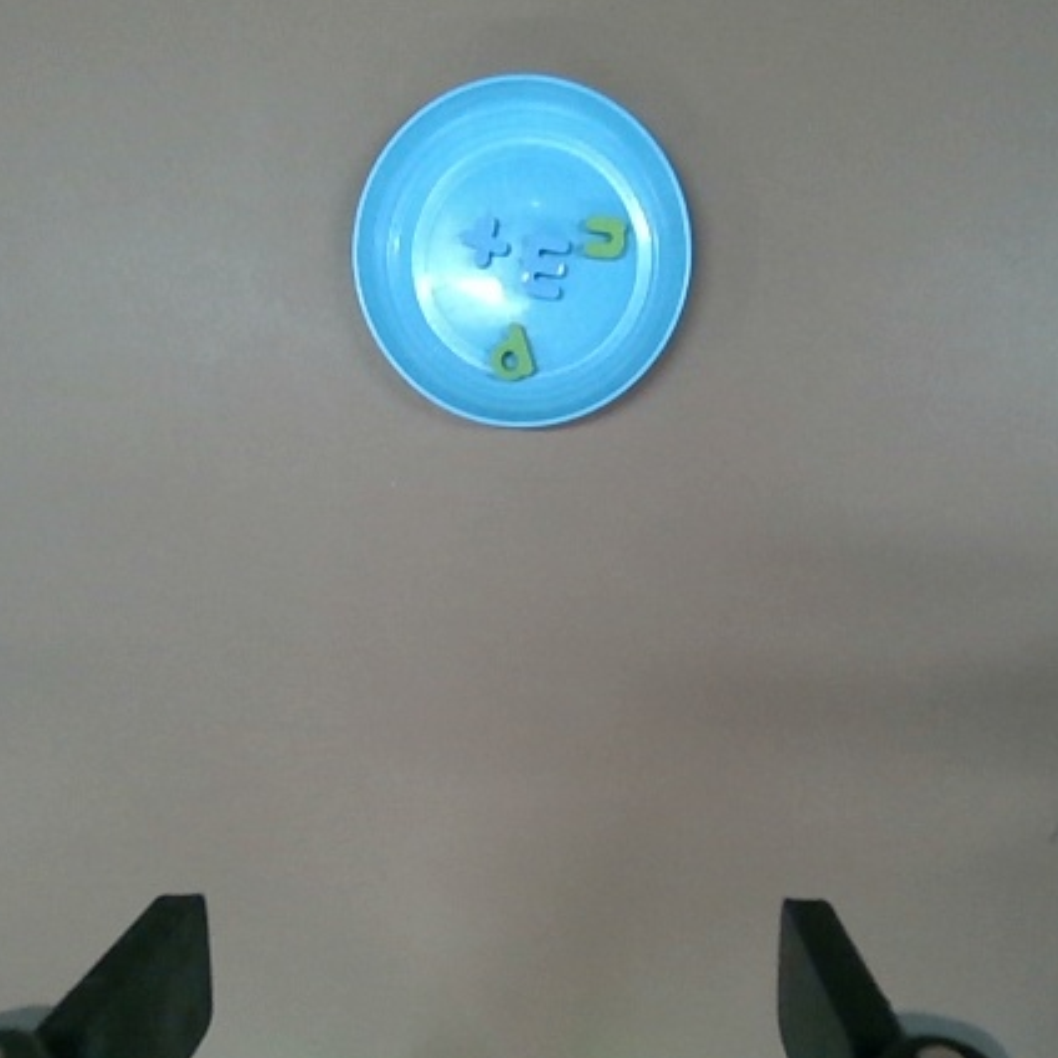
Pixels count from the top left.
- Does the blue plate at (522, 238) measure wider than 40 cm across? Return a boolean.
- False
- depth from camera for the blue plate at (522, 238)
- 58.2 cm.
